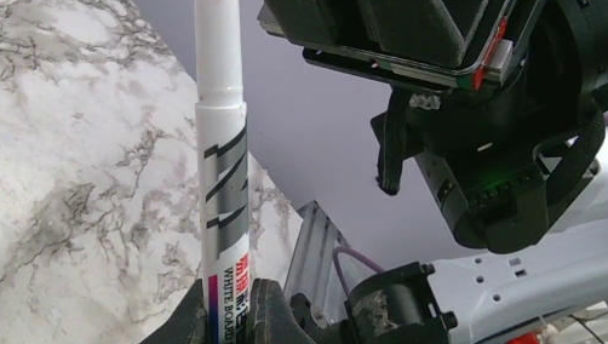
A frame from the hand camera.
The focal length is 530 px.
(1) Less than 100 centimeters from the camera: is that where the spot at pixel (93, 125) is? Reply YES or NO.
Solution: YES
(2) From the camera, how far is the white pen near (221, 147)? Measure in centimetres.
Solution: The white pen near (221, 147) sits about 9.8 centimeters away.
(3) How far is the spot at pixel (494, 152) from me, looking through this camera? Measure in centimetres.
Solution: I'd say 26.3 centimeters.
